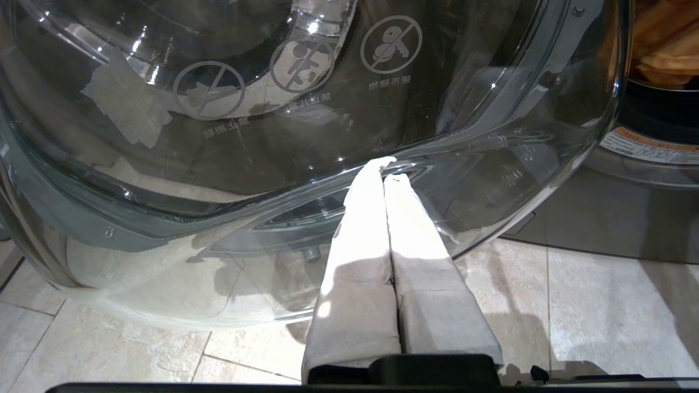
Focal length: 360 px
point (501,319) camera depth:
71.2 centimeters
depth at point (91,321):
77.9 centimeters
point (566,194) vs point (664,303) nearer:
Point (566,194)
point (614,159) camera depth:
53.1 centimeters
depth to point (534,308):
72.0 centimeters
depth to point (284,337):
72.5 centimeters
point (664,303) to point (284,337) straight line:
77.3 centimeters
